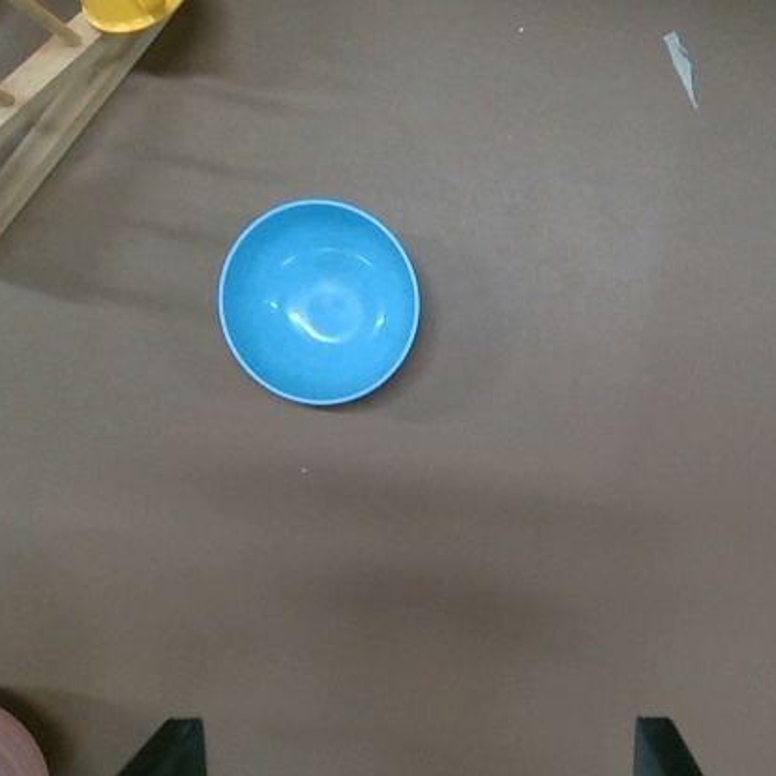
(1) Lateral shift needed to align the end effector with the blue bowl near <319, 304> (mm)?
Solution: left: 98
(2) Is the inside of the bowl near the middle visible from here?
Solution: Yes, the camera looks down into it.
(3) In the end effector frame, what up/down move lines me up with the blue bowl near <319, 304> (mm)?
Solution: up: 141
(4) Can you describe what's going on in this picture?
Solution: A shiny blue bowl sits on a plain brownish-grey surface, with two dark gripper fingers showing at the bottom edge. Part of a wooden rack and something yellow are in the top left corner, and a rounded pinkish object peeks in at the bottom left. A small pale scrap lies near the top right.
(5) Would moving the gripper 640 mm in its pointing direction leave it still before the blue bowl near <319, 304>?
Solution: no
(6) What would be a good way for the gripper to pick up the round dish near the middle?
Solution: Lower one finger inside it and the other outside, then pinch the rim gently.
